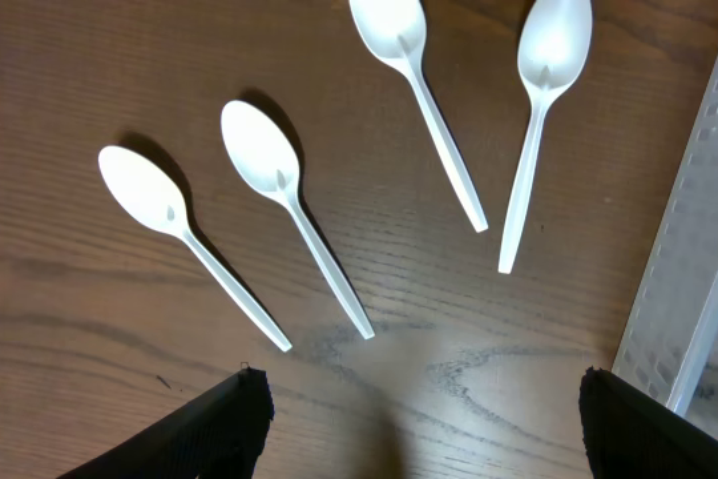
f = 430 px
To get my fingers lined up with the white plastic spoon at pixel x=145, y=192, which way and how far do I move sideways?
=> 171 millimetres left.
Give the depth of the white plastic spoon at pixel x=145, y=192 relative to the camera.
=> 269 millimetres.
